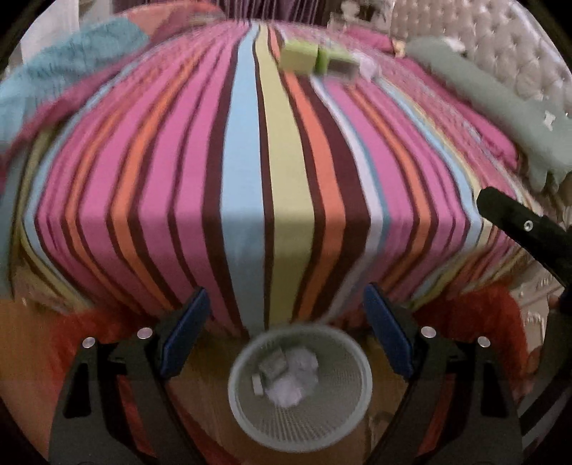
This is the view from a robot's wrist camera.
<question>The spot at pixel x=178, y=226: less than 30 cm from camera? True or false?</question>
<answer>true</answer>
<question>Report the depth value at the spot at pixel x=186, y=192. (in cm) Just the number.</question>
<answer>15.3</answer>
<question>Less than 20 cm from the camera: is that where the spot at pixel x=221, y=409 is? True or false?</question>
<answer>false</answer>
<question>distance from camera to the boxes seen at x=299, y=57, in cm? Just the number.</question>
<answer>26.6</answer>
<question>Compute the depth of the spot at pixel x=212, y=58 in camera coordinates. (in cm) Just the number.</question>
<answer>30.2</answer>
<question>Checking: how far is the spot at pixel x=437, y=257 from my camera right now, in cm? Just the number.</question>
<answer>21.1</answer>
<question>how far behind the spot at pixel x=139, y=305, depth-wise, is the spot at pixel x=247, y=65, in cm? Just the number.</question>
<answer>6.3</answer>
